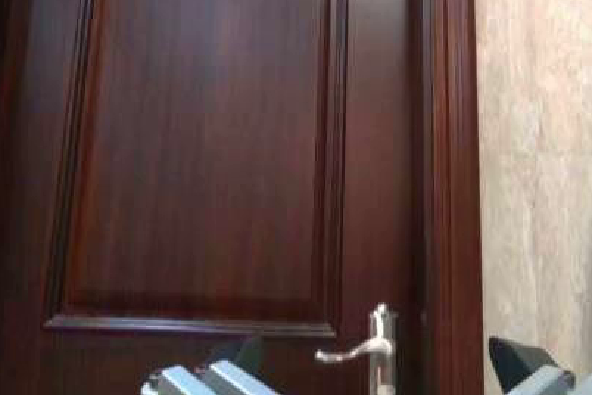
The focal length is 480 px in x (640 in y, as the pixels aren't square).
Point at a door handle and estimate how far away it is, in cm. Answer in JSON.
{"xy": [377, 347], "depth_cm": 71.7}
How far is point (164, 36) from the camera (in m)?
0.809
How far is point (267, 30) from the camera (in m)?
0.823
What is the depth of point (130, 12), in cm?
81.1
